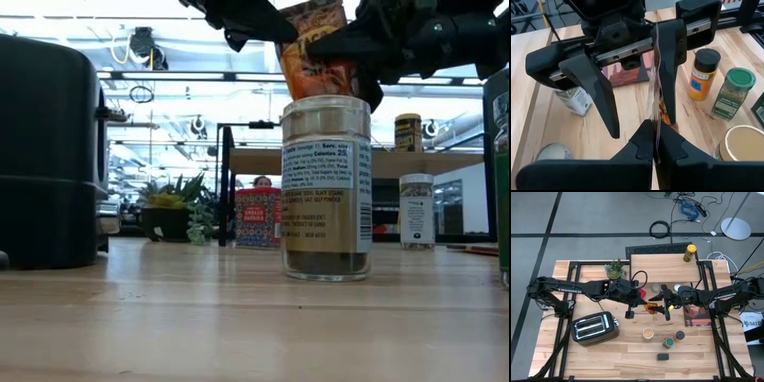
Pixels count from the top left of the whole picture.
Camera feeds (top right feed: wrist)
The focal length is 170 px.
Measured point to point, the surface at (616,41) and the surface at (655,130) are 0.102 m apart.
The scene depth at the surface at (640,152) is 0.063 m.
The surface at (566,136) is at a depth of 0.369 m.
Relative to the camera, the surface at (616,41) sits at a depth of 0.158 m.
When the surface at (655,130) and the surface at (749,75) are compared by camera distance, the farther is the surface at (749,75).
Along the camera's viewing axis, the surface at (730,119) is 0.339 m out.
The distance between the camera and the surface at (571,37) comes out to 0.592 m.
